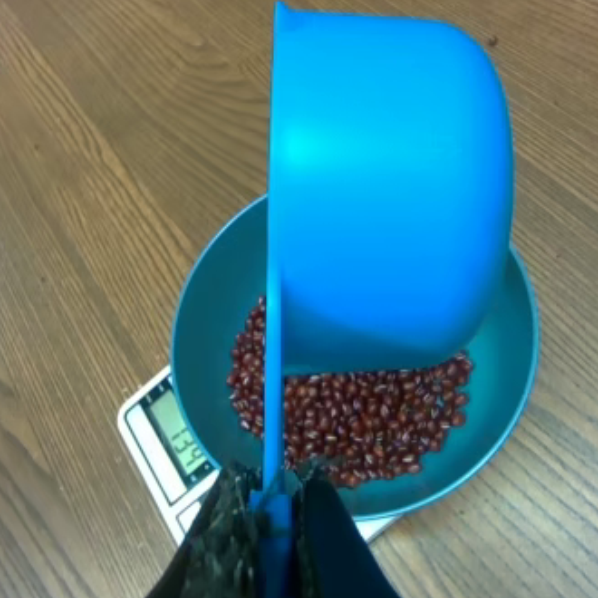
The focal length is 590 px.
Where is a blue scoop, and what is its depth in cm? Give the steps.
Position in the image: (390, 178)
Edge pixels: (269, 268), (501, 276)
Span in the image = √((501 - 269)² + (276 - 268)²) = 232 px
Physical span ≈ 4.2 cm
Depth = focal length × physical span / span in the image = 590 × 4.2 / 232 = 10.7 cm
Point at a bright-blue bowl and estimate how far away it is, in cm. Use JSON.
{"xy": [225, 283], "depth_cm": 31.9}
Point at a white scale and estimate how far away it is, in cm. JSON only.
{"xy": [176, 468], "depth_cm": 34.9}
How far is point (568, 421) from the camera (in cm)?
32.0
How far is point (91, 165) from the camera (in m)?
0.493
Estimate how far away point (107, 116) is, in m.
0.512
